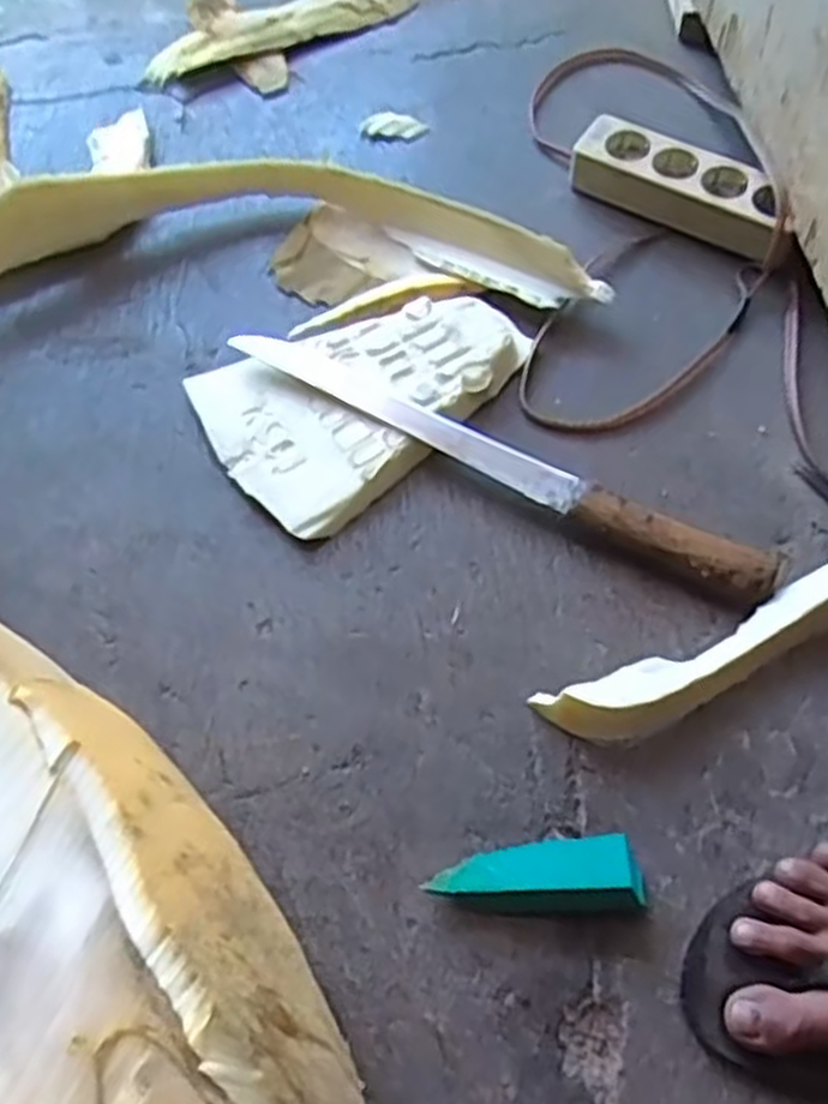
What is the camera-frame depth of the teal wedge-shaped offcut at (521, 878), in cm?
56.9
